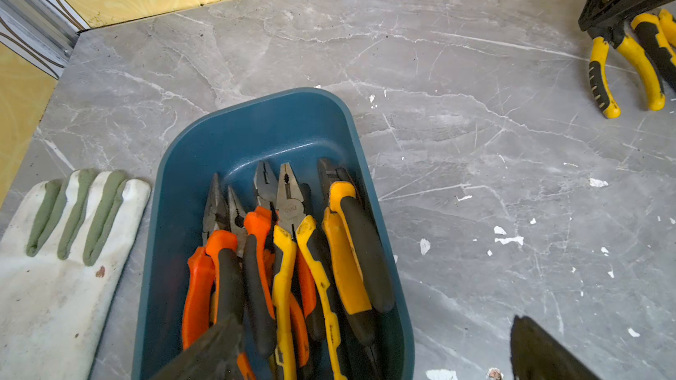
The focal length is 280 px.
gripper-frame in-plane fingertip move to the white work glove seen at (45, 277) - 30cm left; 11cm down
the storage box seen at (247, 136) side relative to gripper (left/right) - left
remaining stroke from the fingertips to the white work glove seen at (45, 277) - 12cm
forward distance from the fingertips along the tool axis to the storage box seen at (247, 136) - 19cm
